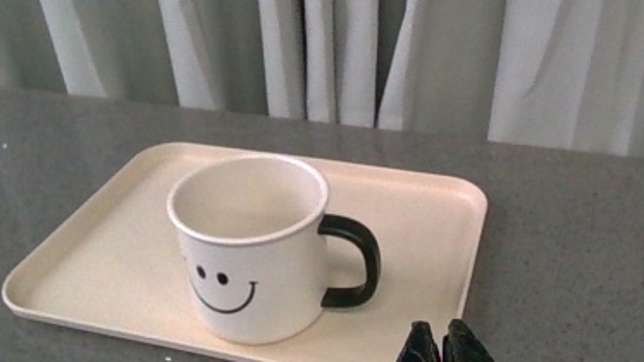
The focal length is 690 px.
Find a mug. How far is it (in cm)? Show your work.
Position in the image: (252, 221)
Edge pixels: (246, 156), (304, 327)
Size in the image = sqrt((304 - 246)^2 + (327 - 156)^2) = 181 px
True size: about 11.6 cm
Depth = focal length * true size / size in the image = 690 * 11.6 / 181 = 44.2 cm
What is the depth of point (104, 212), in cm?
55.1
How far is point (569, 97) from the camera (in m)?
0.59
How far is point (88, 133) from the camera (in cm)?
67.7
